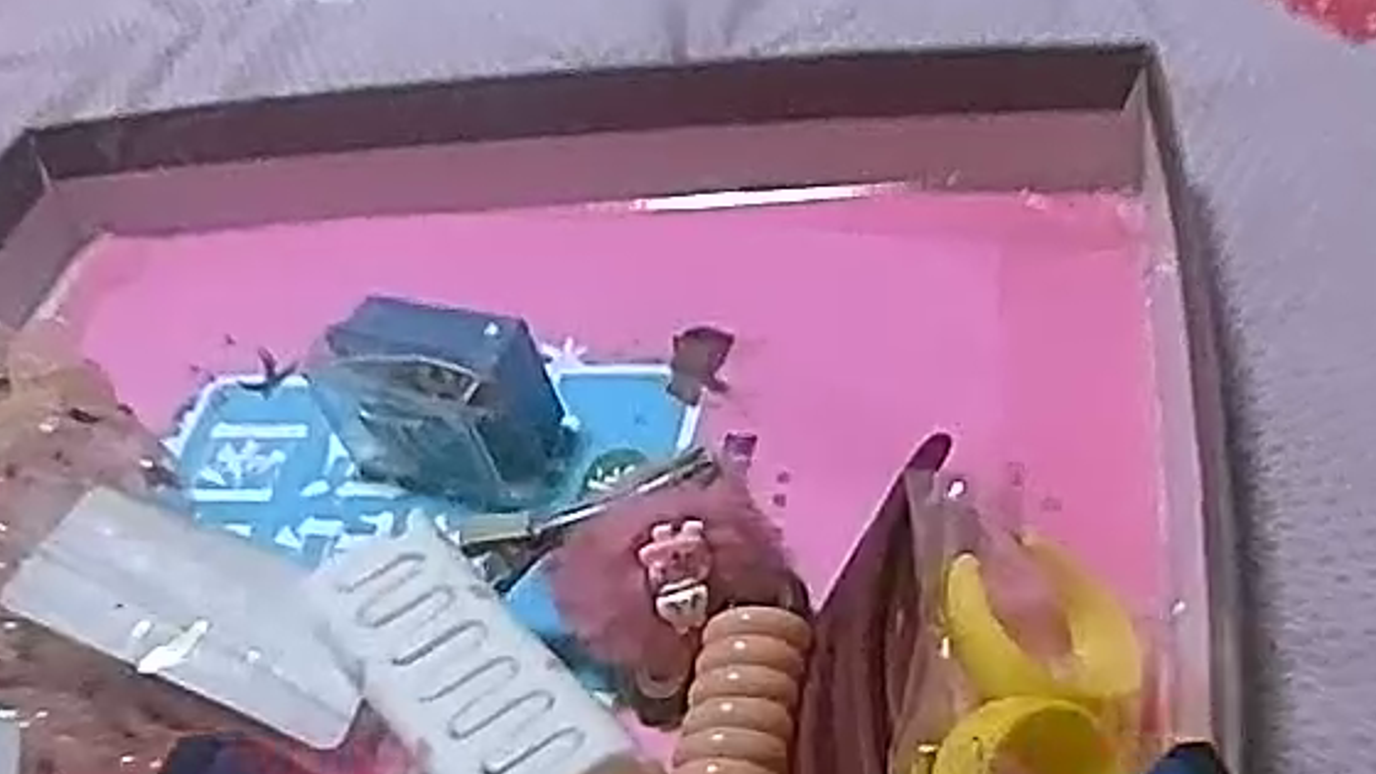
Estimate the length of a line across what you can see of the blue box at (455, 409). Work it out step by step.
True size ≈ 5.3 cm
Opposite edges: (314, 389), (569, 426)
Apparent size = √((569 − 314)² + (426 − 389)²) = 258 px
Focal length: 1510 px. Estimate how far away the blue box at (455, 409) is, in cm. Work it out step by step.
Depth = focal length × true size ÷ apparent size = 1510 × 5.3 ÷ 258 = 31.0 cm
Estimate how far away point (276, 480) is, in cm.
31.8
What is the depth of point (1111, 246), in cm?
32.7
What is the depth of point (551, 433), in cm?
30.2
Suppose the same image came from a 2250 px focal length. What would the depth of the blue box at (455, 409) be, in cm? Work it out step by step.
Depth = focal length × true size ÷ apparent size = 2250 × 5.3 ÷ 258 = 46.2 cm
